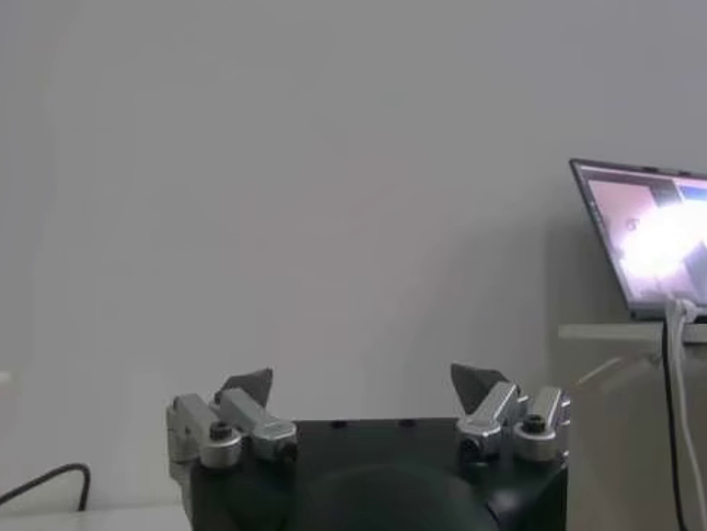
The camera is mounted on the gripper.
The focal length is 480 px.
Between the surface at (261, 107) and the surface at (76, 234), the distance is 289 mm.
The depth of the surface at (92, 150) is 608 mm.
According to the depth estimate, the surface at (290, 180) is 656 mm from the camera.
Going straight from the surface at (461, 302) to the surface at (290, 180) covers 297 mm.
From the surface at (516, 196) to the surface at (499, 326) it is 198 mm.
